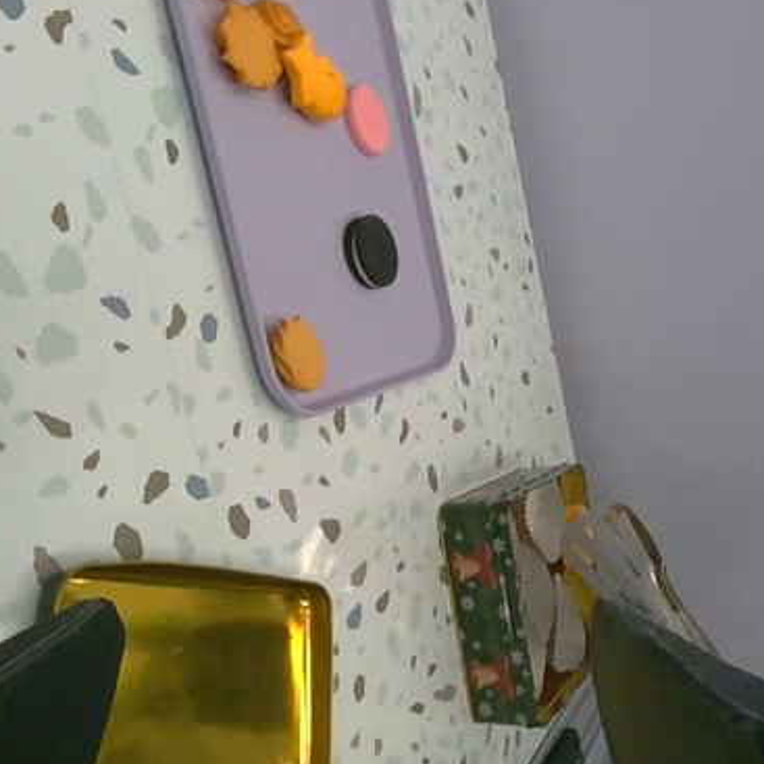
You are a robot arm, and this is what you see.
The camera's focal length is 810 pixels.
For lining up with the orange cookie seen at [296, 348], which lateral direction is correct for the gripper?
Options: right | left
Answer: left
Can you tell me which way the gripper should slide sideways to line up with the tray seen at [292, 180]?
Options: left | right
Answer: left
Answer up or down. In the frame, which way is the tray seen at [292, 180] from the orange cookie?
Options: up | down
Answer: up
